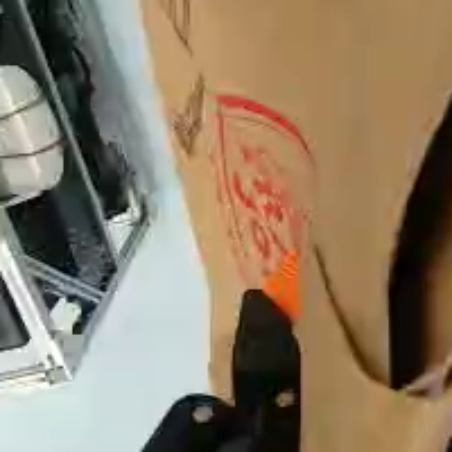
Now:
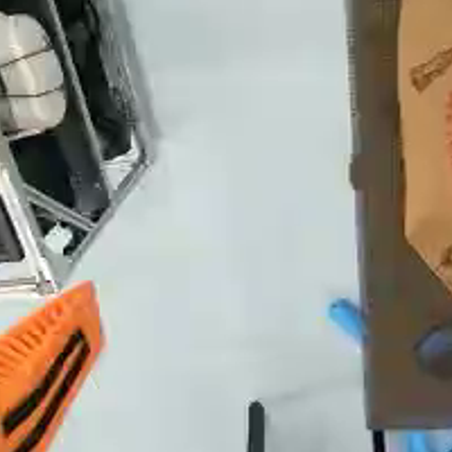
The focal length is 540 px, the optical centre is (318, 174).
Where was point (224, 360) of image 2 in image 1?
hidden
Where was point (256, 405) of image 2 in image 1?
out of view
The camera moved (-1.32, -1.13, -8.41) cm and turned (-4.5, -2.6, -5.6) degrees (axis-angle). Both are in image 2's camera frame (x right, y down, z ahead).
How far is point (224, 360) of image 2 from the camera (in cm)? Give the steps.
Match in image 1: hidden, so can't triangulate
Depth by eye ≈ 151.7 cm
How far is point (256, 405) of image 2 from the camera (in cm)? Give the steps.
Match in image 1: out of view, so can't triangulate
Depth by eye ≈ 156.9 cm
